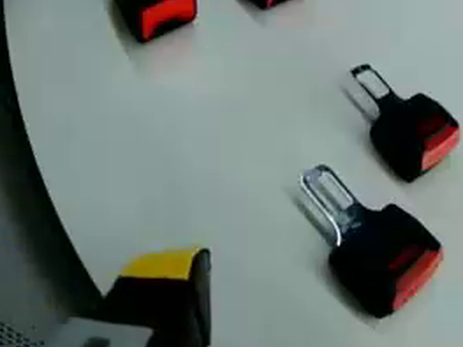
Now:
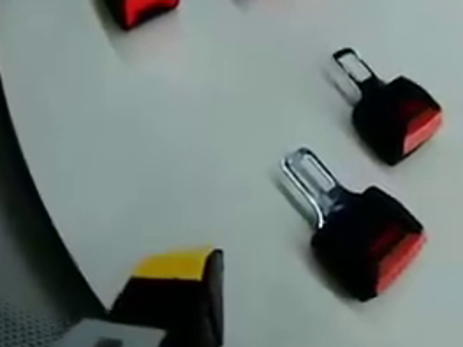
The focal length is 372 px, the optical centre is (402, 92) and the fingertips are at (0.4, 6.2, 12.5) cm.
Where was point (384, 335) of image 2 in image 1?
out of view
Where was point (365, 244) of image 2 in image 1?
[384, 262]
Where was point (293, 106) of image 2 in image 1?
[310, 122]
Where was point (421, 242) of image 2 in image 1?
[439, 259]
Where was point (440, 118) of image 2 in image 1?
[458, 135]
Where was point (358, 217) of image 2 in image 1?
[376, 234]
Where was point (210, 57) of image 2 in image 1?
[228, 71]
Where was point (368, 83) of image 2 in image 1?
[386, 100]
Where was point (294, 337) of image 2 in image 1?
out of view
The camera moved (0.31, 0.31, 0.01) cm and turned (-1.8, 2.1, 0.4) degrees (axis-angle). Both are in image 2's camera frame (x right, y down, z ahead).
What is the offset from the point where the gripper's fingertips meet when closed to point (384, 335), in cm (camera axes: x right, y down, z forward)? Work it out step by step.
Match in image 1: out of view, so can't triangulate
Estimated depth ≈ 16.7 cm
Right of the camera ≈ -0.9 cm
Down from the camera ≈ 12.9 cm
Offset = (right, down, depth) − fingertips = (-0.9, 12.9, 16.7) − (0.4, 6.2, 12.5) = (-1.3, 6.7, 4.2) cm
Between the fingers? no
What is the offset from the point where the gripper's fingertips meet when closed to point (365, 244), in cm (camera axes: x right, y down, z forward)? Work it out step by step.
Match in image 1: (384, 262)
Lens distortion: too large to triangulate
Estimated depth ≈ 17.7 cm
Right of the camera ≈ -1.8 cm
Down from the camera ≈ 7.7 cm
Offset = (right, down, depth) − fingertips = (-1.8, 7.7, 17.7) − (0.4, 6.2, 12.5) = (-2.2, 1.5, 5.2) cm
Between the fingers? no
